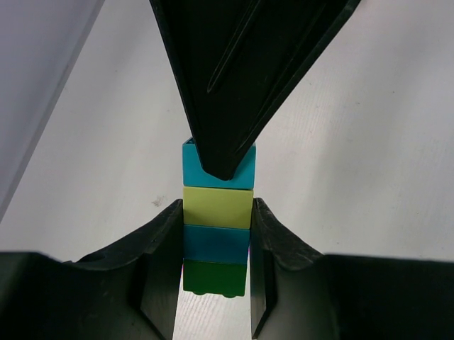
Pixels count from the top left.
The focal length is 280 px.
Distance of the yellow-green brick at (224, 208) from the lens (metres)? approx. 0.125 metres
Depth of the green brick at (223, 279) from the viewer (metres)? approx. 0.136 metres
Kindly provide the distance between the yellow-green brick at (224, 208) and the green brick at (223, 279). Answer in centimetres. approx. 3.8 centimetres
